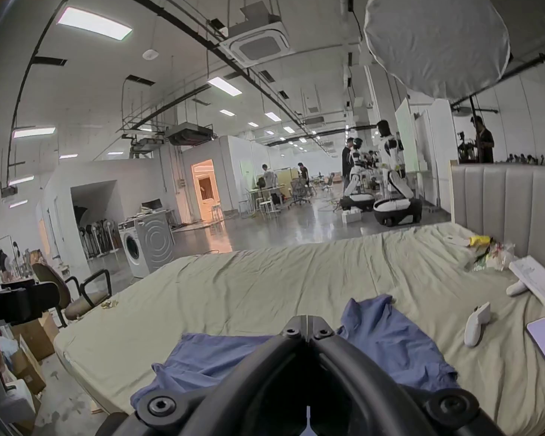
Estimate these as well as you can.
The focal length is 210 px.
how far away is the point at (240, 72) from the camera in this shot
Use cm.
417 centimeters
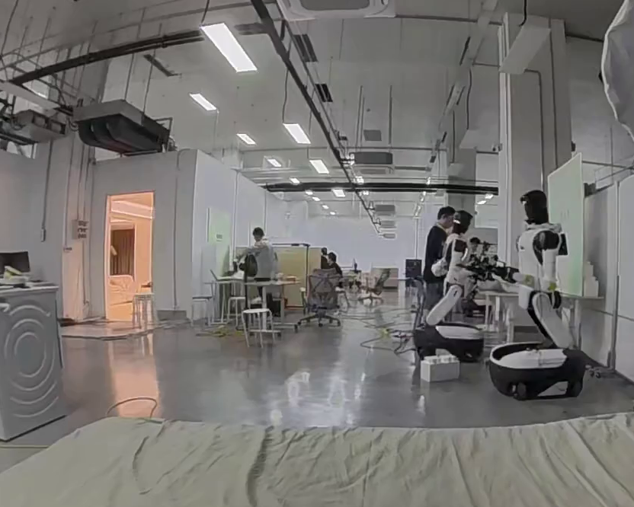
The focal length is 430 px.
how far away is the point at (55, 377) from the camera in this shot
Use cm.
246 centimeters
